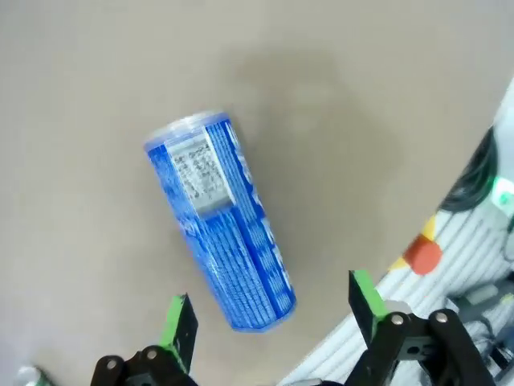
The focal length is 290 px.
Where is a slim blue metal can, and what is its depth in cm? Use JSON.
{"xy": [221, 218], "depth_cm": 15.5}
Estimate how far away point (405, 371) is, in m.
0.426
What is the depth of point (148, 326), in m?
0.230
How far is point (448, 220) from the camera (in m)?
0.345
